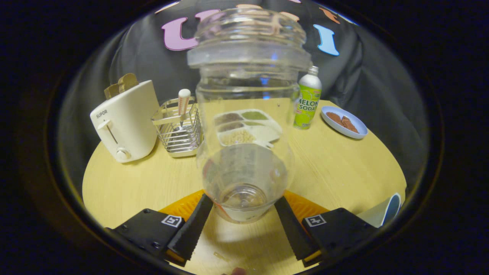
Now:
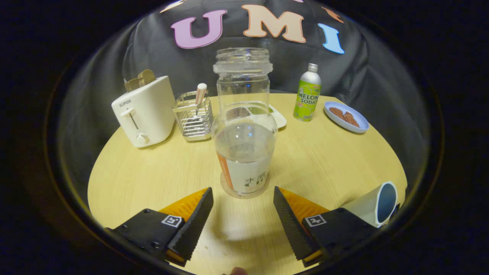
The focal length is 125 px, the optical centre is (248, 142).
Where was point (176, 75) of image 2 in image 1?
[163, 81]
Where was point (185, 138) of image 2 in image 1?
[170, 153]
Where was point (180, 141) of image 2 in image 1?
[165, 157]
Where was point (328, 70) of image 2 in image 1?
[324, 73]
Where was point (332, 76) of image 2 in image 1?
[327, 79]
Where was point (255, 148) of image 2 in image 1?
moved
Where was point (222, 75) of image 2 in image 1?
[205, 73]
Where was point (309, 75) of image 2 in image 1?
[309, 78]
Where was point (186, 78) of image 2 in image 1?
[173, 82]
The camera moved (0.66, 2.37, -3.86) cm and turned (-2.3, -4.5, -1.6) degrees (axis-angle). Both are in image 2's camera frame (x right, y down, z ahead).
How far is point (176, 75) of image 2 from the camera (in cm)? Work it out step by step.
In image 1: (163, 81)
Lens distortion: too large to triangulate
Depth ≈ 49.6 cm
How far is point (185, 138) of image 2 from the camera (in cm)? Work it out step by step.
In image 1: (170, 153)
Lens distortion: too large to triangulate
Depth ≈ 26.5 cm
